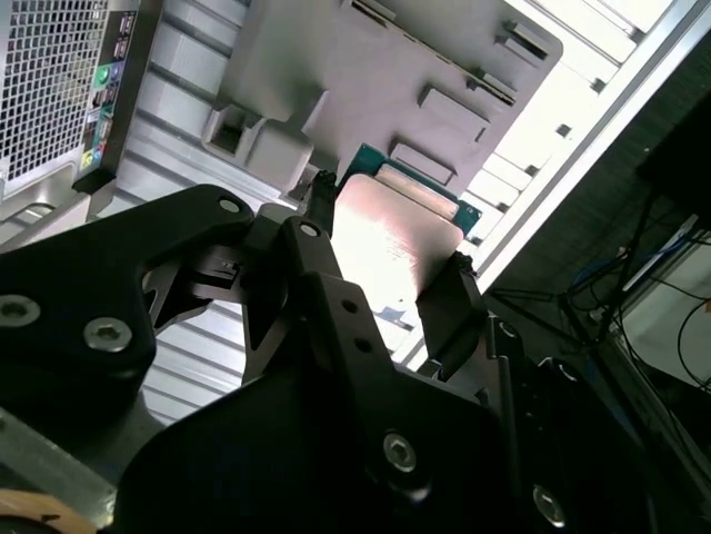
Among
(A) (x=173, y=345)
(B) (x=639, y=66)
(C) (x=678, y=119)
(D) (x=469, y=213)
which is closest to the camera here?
(D) (x=469, y=213)

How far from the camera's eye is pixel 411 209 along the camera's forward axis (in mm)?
137

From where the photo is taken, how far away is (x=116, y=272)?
72 mm

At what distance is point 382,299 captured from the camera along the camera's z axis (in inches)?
6.11

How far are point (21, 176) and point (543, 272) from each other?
139.6 centimetres

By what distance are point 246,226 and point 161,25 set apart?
1.015 ft

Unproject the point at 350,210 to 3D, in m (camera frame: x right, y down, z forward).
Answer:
(-0.001, -0.017, 0.138)

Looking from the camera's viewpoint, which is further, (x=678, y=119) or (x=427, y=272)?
(x=678, y=119)

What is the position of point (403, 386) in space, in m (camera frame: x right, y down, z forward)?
(0.008, 0.020, 0.073)

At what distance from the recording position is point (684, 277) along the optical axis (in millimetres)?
1224

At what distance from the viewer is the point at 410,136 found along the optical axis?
1.183 feet

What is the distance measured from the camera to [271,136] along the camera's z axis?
0.741 ft

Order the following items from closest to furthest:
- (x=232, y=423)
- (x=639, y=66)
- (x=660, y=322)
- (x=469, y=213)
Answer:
(x=232, y=423)
(x=469, y=213)
(x=639, y=66)
(x=660, y=322)

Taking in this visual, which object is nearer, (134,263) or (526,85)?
(134,263)

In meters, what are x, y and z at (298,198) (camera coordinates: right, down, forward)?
(-0.045, -0.054, 0.360)

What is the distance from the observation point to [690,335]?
133.3cm

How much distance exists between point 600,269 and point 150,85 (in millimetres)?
1249

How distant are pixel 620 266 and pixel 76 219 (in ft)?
4.349

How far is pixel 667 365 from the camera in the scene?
1.399 metres

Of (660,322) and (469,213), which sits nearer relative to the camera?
(469,213)

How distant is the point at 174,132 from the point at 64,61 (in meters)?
0.117

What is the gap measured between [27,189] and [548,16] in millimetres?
378

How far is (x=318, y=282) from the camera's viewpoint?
0.088 metres
